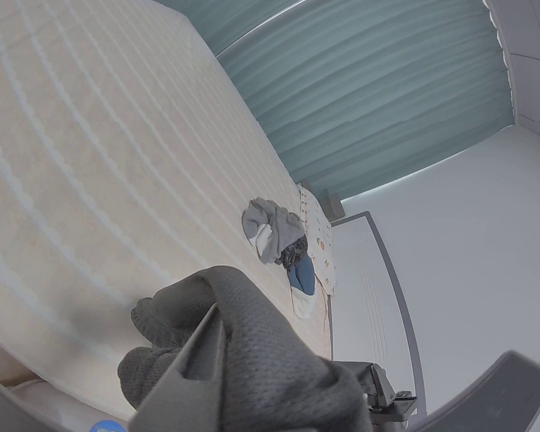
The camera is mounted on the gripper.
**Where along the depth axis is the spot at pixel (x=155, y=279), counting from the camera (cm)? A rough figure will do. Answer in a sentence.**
From where the picture was taken, the spot at pixel (x=155, y=279) is about 28 cm away.

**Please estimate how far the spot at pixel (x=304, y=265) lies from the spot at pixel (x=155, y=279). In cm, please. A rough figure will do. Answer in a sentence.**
The vector from the spot at pixel (x=304, y=265) to the spot at pixel (x=155, y=279) has a length of 61 cm.

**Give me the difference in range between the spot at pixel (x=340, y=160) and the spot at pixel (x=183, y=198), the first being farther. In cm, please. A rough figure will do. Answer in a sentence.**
The difference in camera distance, the spot at pixel (x=340, y=160) minus the spot at pixel (x=183, y=198), is 130 cm.

